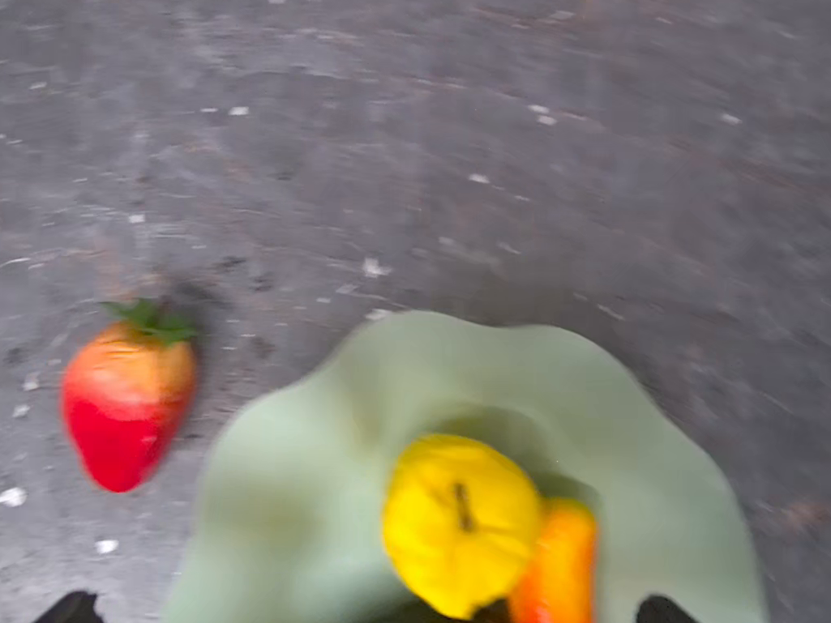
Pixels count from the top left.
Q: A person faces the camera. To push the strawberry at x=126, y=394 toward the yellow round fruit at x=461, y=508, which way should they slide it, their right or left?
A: Left
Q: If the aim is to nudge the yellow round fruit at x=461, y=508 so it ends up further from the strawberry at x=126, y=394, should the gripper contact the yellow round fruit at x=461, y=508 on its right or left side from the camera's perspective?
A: Left
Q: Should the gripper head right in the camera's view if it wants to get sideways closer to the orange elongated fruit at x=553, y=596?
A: Yes
